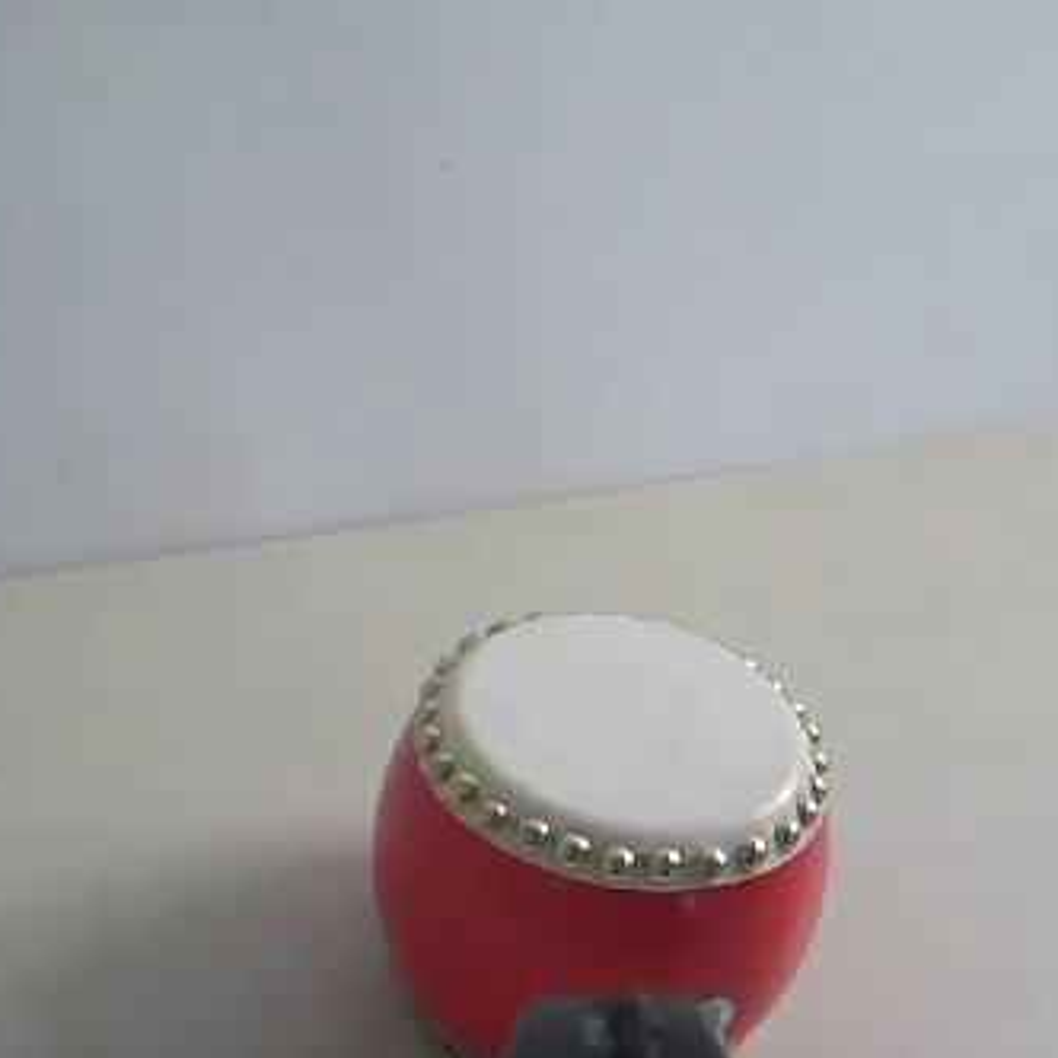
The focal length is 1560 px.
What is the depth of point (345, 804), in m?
0.559
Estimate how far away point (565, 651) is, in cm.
46.0
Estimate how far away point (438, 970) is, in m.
0.437
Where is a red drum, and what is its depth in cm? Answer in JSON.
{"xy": [600, 811], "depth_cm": 40.1}
